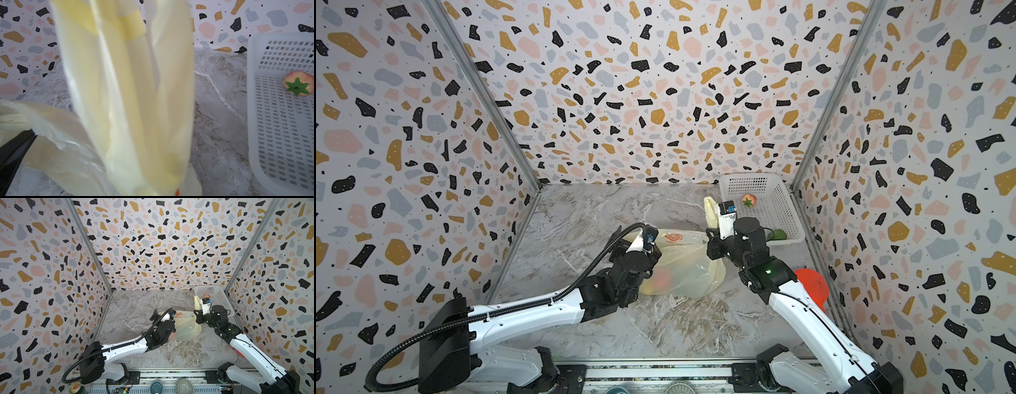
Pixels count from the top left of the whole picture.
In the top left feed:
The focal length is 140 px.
From where this photo was taken, how far away is pixel [286, 126]? Its depth is about 31.7cm.
Which is closest to the camera between pixel [202, 19] and pixel [292, 111]? That's pixel [292, 111].
Tell me how far into the scene pixel [304, 128] sits, measured from the camera. Somewhere near 30.8cm.
Judging from the image, how far is pixel [11, 147] from pixel [298, 5]? About 62.1cm, straight-line.
How much distance separates the camera from pixel [11, 147]? The camera is 14.6cm from pixel [11, 147].
How far is pixel [19, 131] from me, looking through this camera? I'd estimate 17.3cm.
how far is pixel [19, 131] from pixel [304, 128] in real life Close to 52.2cm.
Depth estimate for pixel [298, 5], please. It's about 34.0cm away.
